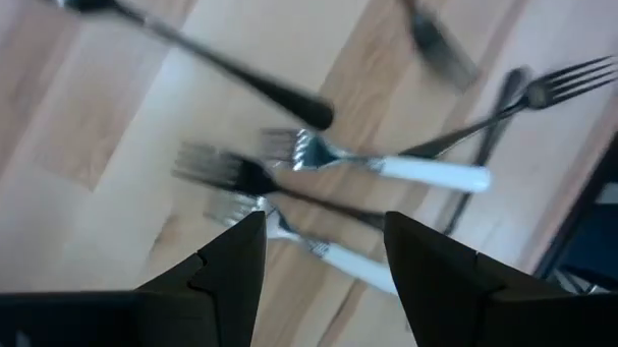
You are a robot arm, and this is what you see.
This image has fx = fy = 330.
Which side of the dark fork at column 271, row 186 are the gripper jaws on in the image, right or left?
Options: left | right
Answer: right
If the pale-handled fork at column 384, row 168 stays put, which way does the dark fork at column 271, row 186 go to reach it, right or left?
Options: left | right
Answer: right
